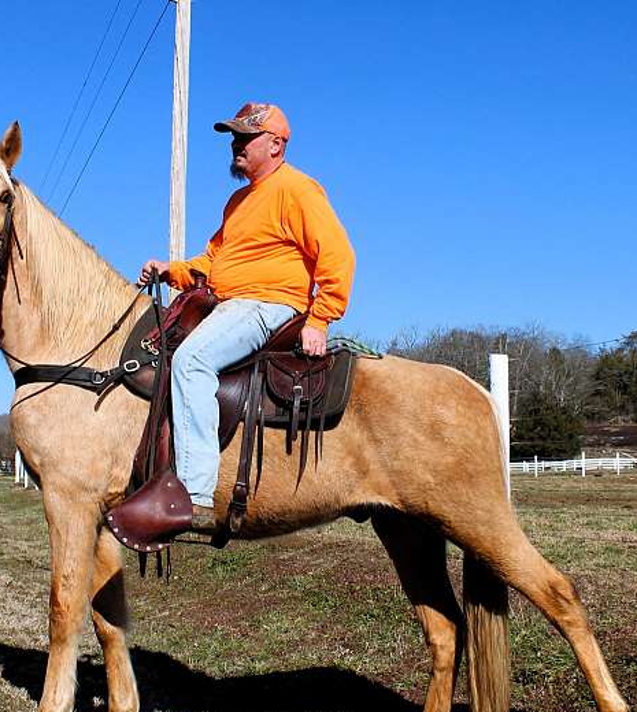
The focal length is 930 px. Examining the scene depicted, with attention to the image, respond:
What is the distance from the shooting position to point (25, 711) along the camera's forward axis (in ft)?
21.1

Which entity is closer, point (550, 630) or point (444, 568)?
point (444, 568)

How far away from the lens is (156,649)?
30.6ft

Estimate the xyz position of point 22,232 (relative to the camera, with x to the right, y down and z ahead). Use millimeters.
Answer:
(-1872, -784, 5840)

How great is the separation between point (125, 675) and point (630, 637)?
365 cm

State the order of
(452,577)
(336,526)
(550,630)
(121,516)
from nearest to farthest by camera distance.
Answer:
(121,516), (550,630), (452,577), (336,526)

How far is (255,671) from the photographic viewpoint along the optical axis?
819 cm

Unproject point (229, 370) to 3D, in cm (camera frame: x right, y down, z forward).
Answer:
(-55, 9, 567)

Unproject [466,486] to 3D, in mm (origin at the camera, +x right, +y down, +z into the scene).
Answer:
(886, 785, 5574)

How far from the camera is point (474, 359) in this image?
55246mm

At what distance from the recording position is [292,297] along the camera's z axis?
5813 mm

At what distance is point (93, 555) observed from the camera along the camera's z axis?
558cm

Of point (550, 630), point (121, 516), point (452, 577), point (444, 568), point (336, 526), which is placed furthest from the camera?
point (336, 526)

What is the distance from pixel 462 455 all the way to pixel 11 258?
3.06 metres

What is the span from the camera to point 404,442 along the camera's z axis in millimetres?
5577

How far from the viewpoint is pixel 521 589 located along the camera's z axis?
5.45 m

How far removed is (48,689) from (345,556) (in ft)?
22.5

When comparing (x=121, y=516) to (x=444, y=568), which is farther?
(x=444, y=568)

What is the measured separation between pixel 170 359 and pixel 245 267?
2.43 feet

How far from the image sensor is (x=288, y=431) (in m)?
5.57

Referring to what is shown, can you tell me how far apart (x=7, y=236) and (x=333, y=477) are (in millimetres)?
2490

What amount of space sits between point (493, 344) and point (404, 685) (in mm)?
56000

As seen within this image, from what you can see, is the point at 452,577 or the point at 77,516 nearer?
the point at 77,516
